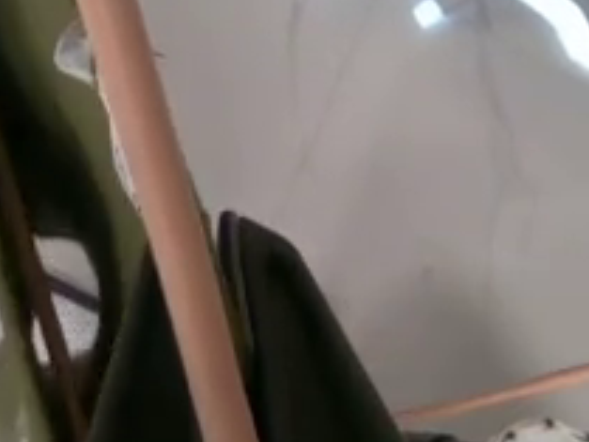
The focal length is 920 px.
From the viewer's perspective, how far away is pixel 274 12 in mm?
1181

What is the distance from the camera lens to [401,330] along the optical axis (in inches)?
46.03

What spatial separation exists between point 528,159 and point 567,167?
0.187 ft

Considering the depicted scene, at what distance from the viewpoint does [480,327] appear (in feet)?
3.95

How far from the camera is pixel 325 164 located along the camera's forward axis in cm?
117.0

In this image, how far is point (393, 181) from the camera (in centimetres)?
119.6

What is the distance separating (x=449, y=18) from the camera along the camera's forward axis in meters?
1.25

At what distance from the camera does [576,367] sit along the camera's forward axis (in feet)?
4.04

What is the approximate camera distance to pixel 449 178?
1223mm

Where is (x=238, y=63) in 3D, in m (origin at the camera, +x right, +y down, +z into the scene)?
(-0.076, -0.195, 1.154)

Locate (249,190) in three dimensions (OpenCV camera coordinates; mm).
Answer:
(-61, -37, 1134)

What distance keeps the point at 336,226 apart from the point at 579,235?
33.4cm

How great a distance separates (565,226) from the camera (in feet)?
4.16

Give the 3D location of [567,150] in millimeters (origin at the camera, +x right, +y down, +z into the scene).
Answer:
(348, -90, 1285)
